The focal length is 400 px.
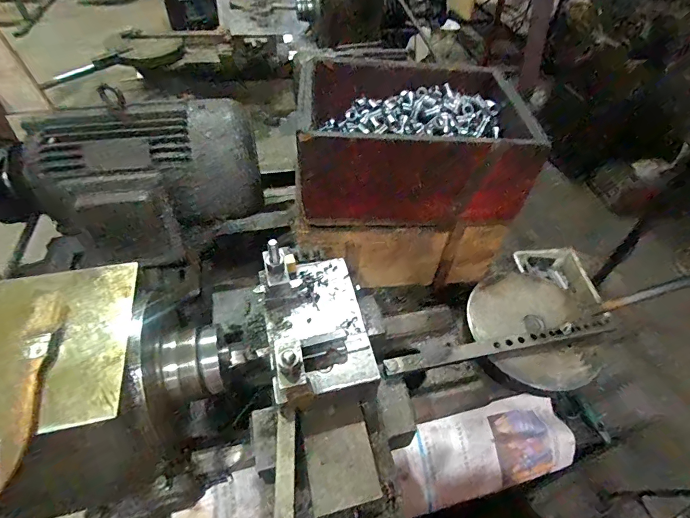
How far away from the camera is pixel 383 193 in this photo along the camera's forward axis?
0.593 meters

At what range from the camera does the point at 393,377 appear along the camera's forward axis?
487mm

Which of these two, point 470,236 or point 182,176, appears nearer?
point 182,176

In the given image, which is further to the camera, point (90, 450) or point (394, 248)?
point (394, 248)

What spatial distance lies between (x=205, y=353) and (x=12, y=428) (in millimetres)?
142

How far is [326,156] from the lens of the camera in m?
0.535

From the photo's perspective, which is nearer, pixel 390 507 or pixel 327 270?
pixel 390 507

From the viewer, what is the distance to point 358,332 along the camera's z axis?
1.534 ft

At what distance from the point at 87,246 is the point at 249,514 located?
17.30 inches

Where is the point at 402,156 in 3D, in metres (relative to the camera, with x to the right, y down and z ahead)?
(0.082, -0.141, 0.543)

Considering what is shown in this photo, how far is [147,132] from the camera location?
58.2 cm

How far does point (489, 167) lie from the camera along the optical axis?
546 millimetres

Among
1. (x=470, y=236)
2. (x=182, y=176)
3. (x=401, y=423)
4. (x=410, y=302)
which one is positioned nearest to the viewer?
(x=401, y=423)

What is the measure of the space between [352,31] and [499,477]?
112.7 centimetres

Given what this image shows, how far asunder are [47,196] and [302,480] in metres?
0.514

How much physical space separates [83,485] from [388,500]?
1.223 feet

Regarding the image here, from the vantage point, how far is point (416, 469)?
529mm

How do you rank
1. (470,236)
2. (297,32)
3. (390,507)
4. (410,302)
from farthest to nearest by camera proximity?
(297,32) > (410,302) > (470,236) > (390,507)

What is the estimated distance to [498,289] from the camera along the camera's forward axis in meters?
0.577

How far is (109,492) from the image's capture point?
513 mm

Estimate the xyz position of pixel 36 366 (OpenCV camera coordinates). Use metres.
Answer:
(-0.235, 0.082, 0.324)

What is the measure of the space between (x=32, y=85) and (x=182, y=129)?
13.83 inches

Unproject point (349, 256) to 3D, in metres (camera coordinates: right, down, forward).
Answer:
(0.011, -0.004, 0.665)
